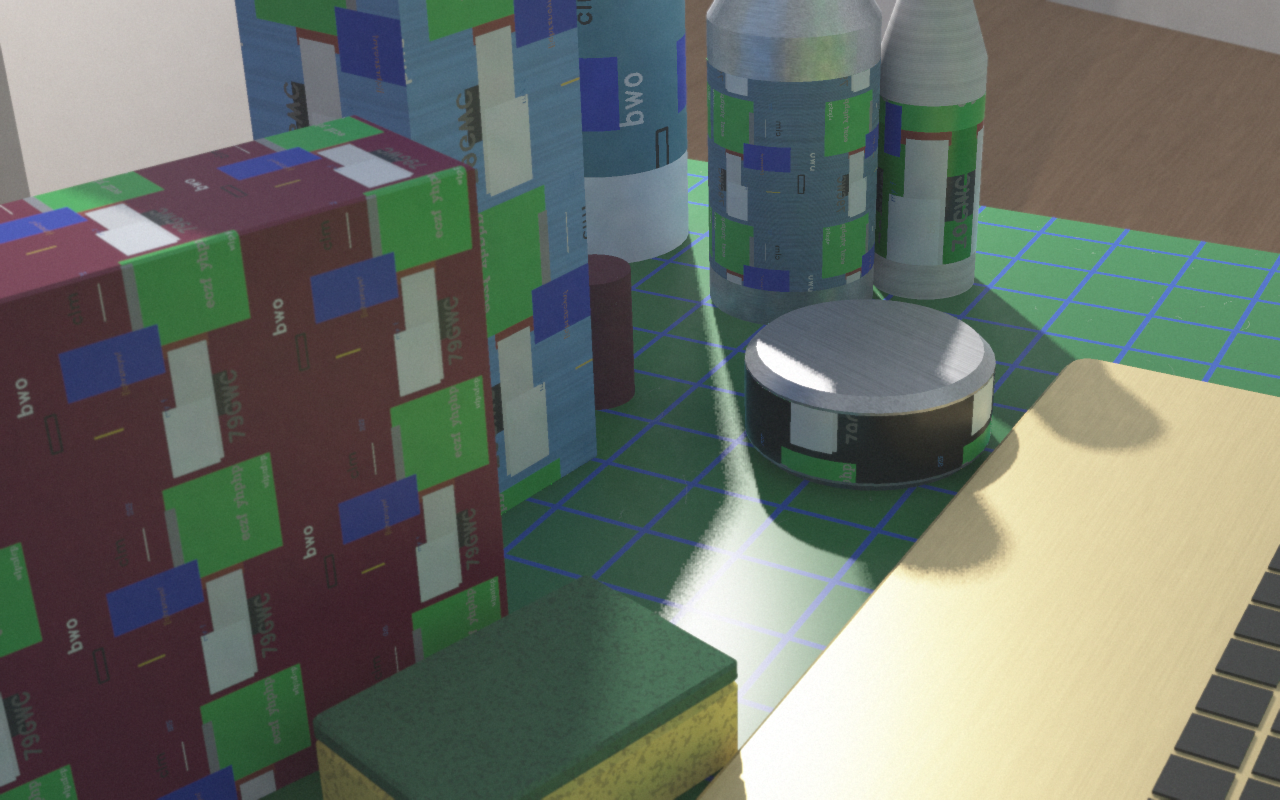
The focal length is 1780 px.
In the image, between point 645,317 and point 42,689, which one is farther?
point 645,317

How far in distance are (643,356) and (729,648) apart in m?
0.196

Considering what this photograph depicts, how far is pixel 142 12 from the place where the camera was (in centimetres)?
173.0

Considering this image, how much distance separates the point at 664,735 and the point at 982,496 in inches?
6.55

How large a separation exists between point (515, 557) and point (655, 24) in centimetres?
26.8

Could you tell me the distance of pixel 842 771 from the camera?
1.450 feet

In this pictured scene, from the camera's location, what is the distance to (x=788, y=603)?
530 mm

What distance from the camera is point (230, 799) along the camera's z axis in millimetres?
451

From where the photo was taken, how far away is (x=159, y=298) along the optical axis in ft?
1.278

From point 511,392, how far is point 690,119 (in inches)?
114.68

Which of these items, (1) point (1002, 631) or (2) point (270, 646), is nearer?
(2) point (270, 646)

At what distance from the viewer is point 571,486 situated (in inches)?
23.48

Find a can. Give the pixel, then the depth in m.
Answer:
[869,394], 0.573 m

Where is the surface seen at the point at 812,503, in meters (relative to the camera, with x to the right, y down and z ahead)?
(0.056, 0.034, 0.582)

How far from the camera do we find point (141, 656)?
1.374 feet

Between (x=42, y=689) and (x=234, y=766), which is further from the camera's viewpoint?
(x=234, y=766)

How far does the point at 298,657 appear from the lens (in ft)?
1.473

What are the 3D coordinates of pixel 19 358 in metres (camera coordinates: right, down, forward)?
(-0.130, -0.009, 0.374)
